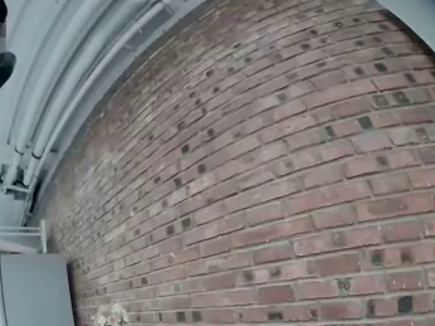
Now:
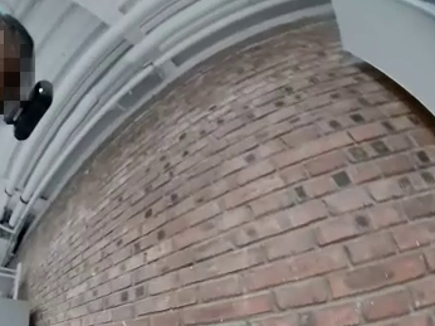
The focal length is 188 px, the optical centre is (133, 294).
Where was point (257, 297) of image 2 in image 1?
[297, 220]
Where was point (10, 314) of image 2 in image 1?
[48, 267]
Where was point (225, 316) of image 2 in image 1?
[270, 237]
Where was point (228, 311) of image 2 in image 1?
[272, 233]
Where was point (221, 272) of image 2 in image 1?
[265, 199]
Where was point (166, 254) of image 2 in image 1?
[210, 186]
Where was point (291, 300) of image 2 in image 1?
[325, 222]
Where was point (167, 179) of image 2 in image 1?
[200, 115]
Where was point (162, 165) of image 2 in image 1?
[193, 101]
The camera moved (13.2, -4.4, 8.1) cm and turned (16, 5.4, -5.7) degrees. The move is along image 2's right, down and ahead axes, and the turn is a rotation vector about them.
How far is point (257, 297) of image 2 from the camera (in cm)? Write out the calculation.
Same point in image 1: (297, 220)
Lens distortion: too large to triangulate
Depth: about 41.3 cm
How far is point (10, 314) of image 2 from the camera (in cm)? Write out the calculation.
Same point in image 1: (48, 267)
Lens distortion: too large to triangulate
Depth: about 129.3 cm
